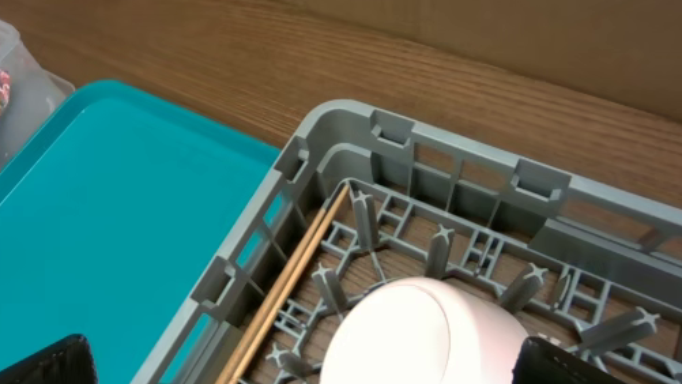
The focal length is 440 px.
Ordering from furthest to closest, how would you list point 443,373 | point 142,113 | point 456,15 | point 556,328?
point 142,113 → point 456,15 → point 556,328 → point 443,373

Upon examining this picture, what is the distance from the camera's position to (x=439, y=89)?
0.43 meters

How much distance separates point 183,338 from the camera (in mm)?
245

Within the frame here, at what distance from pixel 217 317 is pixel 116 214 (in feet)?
0.64

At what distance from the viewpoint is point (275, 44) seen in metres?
0.49

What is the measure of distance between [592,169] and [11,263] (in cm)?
51.8

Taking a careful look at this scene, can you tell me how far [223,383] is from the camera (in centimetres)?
29.4

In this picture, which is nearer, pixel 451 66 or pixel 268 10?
pixel 451 66

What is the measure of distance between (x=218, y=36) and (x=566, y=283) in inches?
16.96

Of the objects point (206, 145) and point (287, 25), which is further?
point (287, 25)

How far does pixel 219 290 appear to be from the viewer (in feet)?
0.89

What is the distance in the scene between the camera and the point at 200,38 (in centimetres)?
51.0

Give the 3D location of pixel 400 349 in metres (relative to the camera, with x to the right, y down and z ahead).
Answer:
(0.030, 0.079, 0.224)

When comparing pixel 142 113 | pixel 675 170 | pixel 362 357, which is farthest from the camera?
pixel 142 113

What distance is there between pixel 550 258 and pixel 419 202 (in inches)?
3.90

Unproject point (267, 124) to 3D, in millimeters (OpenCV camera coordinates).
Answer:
(-74, -67, 435)

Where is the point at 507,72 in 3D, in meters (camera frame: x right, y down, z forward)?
(0.155, -0.112, 0.430)

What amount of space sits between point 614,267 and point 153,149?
39.8cm

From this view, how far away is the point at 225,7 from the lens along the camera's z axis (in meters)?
0.53

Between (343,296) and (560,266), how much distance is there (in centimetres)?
15.4

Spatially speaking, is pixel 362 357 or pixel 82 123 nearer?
pixel 362 357

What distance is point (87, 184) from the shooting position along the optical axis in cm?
41.9

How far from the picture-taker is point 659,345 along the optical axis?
0.983 ft
